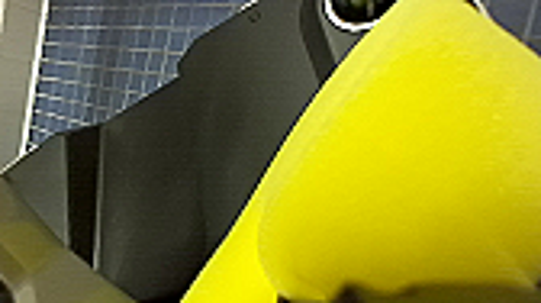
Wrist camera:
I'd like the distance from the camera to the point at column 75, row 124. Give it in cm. About 78.2 centimetres.
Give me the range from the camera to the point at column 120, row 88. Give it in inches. About 28.0 inches.
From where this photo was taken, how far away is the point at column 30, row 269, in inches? About 5.8 inches.
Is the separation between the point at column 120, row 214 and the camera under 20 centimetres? No.
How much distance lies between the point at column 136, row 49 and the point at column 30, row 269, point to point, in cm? About 66.0 centimetres.
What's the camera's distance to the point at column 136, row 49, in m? About 0.693 metres.
